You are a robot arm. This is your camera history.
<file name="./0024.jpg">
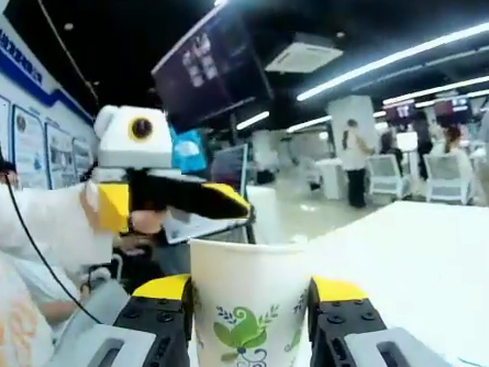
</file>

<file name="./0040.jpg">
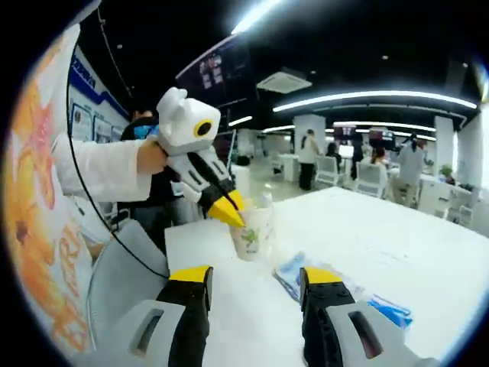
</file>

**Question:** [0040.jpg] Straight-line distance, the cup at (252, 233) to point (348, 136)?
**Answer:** 365.4 cm.

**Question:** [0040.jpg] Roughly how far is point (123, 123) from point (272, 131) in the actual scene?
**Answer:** 453.9 cm.

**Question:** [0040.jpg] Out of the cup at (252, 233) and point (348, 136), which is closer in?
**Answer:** The cup at (252, 233).

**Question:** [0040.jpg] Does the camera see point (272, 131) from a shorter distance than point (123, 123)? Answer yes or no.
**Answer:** No.

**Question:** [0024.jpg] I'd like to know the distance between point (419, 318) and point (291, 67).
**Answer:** 351.7 cm.

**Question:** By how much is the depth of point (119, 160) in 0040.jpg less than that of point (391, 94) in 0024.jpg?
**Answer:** 416.5 cm.

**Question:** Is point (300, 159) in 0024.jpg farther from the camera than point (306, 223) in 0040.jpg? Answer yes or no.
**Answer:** Yes.

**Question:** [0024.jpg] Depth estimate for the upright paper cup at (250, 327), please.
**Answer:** 8.9 cm.

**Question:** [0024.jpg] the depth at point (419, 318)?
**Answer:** 29.5 cm.

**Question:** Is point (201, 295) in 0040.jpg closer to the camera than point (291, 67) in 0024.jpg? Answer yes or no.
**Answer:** Yes.

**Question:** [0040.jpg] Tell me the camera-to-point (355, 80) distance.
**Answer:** 237.2 cm.

